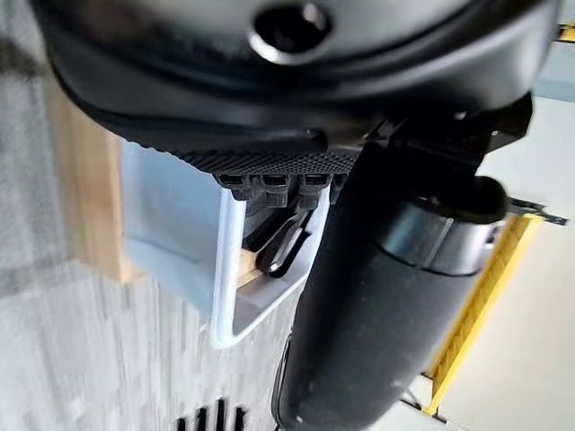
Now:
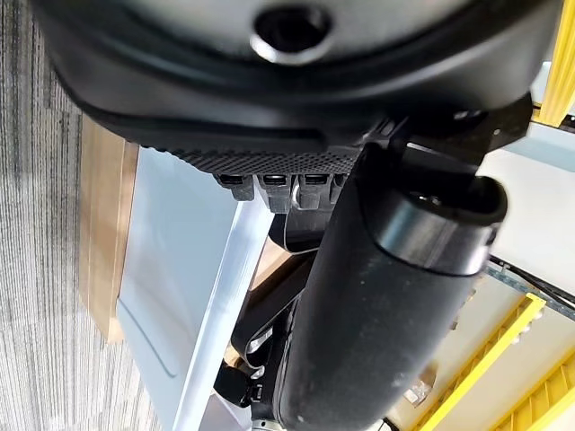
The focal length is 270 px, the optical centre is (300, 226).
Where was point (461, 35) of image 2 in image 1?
on the gripper
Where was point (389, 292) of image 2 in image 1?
on the gripper
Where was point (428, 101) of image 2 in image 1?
on the gripper
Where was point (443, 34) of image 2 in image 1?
on the gripper
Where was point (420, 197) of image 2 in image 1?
on the gripper
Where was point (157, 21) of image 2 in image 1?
on the gripper
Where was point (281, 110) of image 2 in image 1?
on the gripper
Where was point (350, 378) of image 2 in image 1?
on the gripper
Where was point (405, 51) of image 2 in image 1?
on the gripper
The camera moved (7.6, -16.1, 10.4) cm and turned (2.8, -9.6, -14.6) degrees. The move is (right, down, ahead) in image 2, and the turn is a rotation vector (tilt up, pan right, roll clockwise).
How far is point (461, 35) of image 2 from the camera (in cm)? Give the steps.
In image 1: it moves with the camera, so can't triangulate
Estimated depth ≈ 4.2 cm
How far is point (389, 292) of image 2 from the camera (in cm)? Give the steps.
In image 1: it moves with the camera, so can't triangulate
Estimated depth ≈ 6.5 cm
